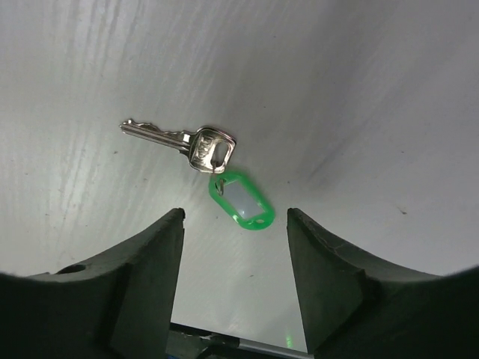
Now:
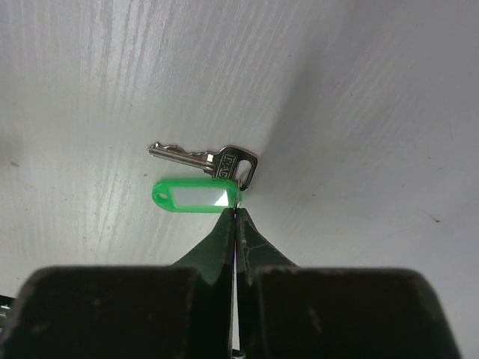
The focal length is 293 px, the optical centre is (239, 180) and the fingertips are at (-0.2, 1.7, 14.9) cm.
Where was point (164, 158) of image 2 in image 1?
[137, 136]
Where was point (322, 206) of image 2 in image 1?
[297, 192]
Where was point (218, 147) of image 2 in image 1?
[195, 127]
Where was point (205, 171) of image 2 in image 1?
[181, 152]
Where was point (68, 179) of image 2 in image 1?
[29, 152]
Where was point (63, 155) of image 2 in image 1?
[23, 125]
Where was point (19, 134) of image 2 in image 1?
out of view
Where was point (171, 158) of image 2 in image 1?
[145, 136]
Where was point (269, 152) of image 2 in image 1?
[247, 136]
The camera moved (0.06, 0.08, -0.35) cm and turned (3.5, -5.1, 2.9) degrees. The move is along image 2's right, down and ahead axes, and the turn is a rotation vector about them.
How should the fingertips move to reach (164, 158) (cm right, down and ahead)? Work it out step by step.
In image 1: (137, 136)
Lens distortion: small
Corrected for the turn = (137, 136) rotated by (-3.5, 5.1, -2.9) degrees = (164, 159)
Parallax in y = 159 - 158 = 1 px, too small to triangulate
Depth by eye: about 14.5 cm
Right of the camera = (x - centre x) * depth / focal length = (164 - 239) * 14.5 / 293 = -3.7 cm
Down from the camera = (y - centre y) * depth / focal length = (158 - 180) * 14.5 / 293 = -1.1 cm
From the fingertips = (right, down, depth) - fingertips = (-3.7, -1.1, 14.5) - (-0.2, 1.7, 14.9) = (-3.5, -2.8, -0.4) cm
Between the fingers? no
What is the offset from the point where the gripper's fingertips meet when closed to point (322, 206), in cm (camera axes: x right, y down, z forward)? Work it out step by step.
In image 1: (297, 192)
Lens distortion: small
Corrected for the turn = (297, 192) rotated by (-3.5, 5.1, -2.9) degrees = (326, 207)
Parallax in x = 326 - 322 = 4 px, too small to triangulate
Depth by eye: about 15.8 cm
Right of the camera = (x - centre x) * depth / focal length = (322 - 239) * 15.8 / 293 = 4.5 cm
Down from the camera = (y - centre y) * depth / focal length = (206 - 180) * 15.8 / 293 = 1.4 cm
From the fingertips = (right, down, depth) - fingertips = (4.5, 1.4, 15.8) - (-0.2, 1.7, 14.9) = (4.7, -0.3, 0.9) cm
Between the fingers? maybe
